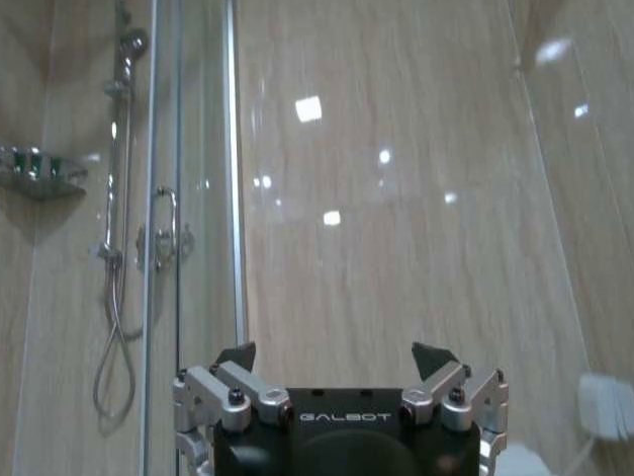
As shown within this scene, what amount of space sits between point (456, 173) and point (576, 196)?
0.326 meters

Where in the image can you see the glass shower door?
(193, 248)

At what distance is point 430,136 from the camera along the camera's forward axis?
44.20 inches

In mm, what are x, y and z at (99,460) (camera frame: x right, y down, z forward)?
(-698, 534, 1039)

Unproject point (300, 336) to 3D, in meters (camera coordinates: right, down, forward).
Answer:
(-0.052, 0.236, 1.052)

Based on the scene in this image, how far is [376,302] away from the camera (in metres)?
1.040

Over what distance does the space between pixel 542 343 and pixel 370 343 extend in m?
0.496

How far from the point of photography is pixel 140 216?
1.188m

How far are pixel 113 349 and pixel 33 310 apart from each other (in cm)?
35.1

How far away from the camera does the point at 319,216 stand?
1126mm

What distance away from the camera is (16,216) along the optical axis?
1.197 meters

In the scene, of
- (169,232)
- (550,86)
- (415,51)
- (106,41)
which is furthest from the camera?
(106,41)

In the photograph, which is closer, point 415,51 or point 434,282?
point 434,282

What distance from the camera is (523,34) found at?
3.575 feet

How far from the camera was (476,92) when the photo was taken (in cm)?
112.8

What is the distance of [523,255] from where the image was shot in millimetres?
998

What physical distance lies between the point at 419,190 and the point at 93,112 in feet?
4.252

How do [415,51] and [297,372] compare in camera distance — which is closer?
[297,372]
